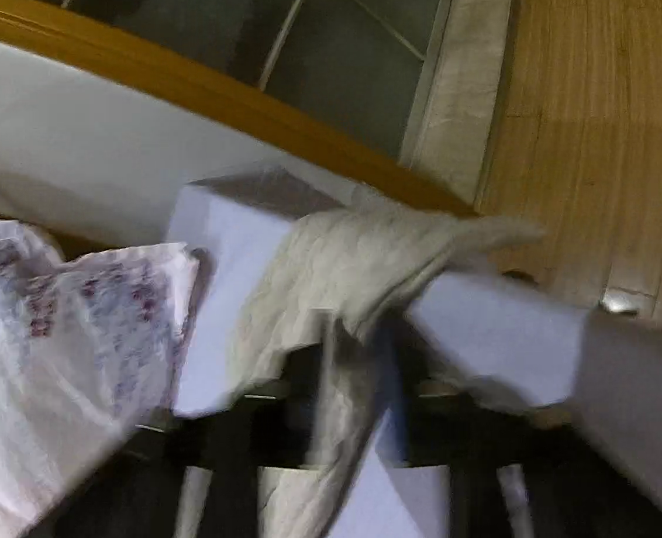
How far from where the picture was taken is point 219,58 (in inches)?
30.07

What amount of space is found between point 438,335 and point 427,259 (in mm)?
29

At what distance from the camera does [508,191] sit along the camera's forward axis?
0.946 m

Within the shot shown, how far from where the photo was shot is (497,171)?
3.225ft

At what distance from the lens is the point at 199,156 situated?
49.3 cm

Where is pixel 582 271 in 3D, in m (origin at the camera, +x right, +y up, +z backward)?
(0.623, -0.020, -0.740)

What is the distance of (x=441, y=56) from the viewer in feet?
4.061

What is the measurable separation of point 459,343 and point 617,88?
3.679 feet

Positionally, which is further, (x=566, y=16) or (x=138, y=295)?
(x=566, y=16)

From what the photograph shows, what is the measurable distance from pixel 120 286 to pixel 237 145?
1.046ft

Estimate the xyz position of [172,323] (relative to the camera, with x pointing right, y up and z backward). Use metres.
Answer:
(-0.144, -0.051, -0.304)

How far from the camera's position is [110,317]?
27.1 centimetres

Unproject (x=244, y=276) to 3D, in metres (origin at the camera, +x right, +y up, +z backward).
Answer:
(-0.062, -0.006, -0.253)

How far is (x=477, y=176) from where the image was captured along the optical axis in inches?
40.53

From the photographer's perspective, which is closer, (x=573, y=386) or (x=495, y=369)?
(x=573, y=386)

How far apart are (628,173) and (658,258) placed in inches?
9.49

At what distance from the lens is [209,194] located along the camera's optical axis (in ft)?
1.144

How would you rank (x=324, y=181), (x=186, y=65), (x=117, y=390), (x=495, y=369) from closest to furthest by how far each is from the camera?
(x=495, y=369), (x=117, y=390), (x=186, y=65), (x=324, y=181)

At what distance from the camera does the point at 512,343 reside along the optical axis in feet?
0.347

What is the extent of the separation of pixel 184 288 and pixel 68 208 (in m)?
0.291

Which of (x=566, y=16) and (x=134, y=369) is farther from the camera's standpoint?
(x=566, y=16)

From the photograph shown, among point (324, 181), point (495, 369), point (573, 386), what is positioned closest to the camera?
point (573, 386)

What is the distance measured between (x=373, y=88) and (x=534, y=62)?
1.905ft
